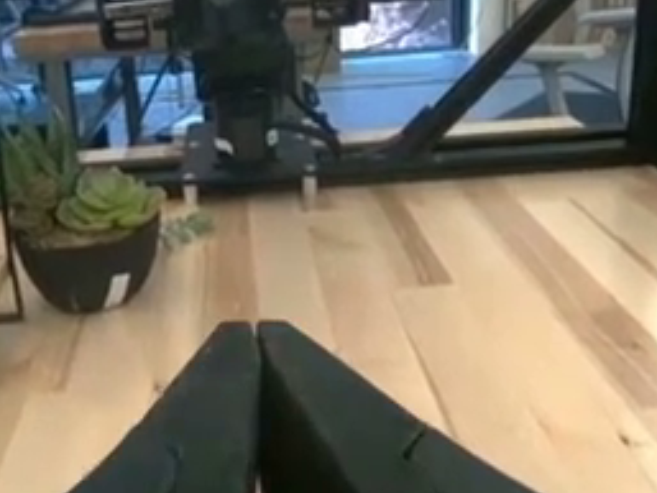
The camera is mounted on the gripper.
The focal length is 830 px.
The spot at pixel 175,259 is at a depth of 0.623 metres.
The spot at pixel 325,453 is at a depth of 0.072 metres.
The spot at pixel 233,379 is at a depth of 0.085 metres.
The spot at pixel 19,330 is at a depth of 0.521 metres.
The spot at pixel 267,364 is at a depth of 0.091 metres.
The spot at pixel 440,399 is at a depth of 0.445 metres.
